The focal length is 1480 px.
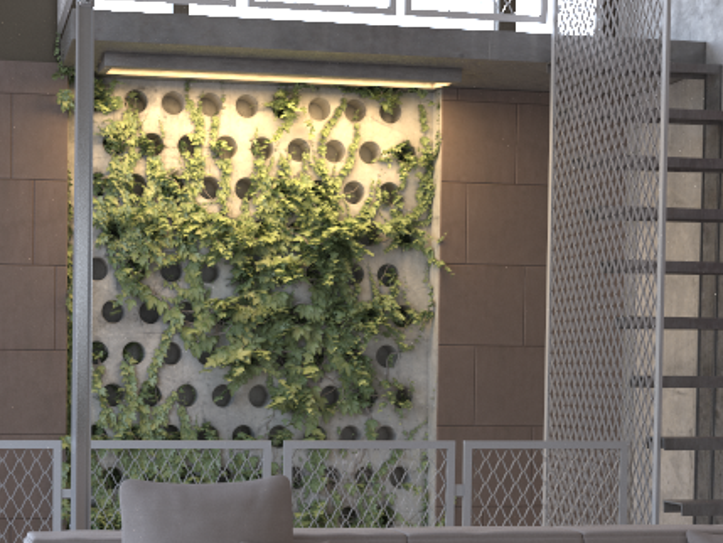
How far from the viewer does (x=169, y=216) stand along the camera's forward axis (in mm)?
9012

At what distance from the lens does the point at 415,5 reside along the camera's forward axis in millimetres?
9573

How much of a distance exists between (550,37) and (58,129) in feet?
9.45

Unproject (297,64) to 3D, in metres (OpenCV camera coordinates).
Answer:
(-0.37, -1.16, 8.56)

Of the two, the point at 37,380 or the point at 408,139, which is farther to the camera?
the point at 408,139

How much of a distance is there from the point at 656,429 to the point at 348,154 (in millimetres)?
3059

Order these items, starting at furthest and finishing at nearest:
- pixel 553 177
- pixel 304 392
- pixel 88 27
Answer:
1. pixel 304 392
2. pixel 553 177
3. pixel 88 27

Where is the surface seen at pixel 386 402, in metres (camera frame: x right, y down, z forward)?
(0.16, 0.82, 9.34)

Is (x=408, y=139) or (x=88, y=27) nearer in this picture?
(x=88, y=27)

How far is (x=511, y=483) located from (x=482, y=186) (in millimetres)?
1858

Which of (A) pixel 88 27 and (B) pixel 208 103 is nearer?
(A) pixel 88 27

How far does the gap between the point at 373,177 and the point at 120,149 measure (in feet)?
5.23

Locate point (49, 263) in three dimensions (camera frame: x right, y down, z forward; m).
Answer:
(-1.84, -0.05, 8.68)

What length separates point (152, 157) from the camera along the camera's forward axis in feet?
29.6

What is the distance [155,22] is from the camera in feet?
26.5

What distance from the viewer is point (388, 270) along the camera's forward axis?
958cm

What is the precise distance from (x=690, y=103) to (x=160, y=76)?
3134 millimetres

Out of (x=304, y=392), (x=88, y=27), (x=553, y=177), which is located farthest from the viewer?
(x=304, y=392)

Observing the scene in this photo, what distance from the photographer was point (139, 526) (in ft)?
14.8

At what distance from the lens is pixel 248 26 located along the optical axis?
822 cm

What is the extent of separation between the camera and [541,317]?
9452 millimetres

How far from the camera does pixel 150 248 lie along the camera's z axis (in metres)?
8.78

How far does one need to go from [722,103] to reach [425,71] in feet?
5.49
